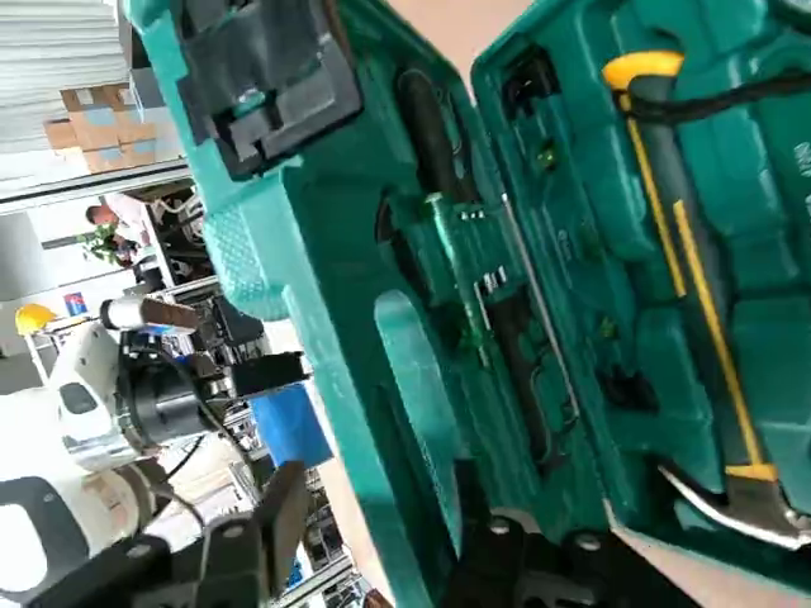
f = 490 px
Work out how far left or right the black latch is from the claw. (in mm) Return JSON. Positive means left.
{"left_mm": 27}
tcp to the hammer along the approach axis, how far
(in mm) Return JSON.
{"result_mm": 111}
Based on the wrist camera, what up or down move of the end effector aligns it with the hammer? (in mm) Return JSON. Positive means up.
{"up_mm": 70}
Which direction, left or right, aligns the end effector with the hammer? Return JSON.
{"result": "right"}
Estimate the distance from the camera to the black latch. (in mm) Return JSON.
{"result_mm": 119}
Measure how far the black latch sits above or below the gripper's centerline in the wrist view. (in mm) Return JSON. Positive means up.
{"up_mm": 116}
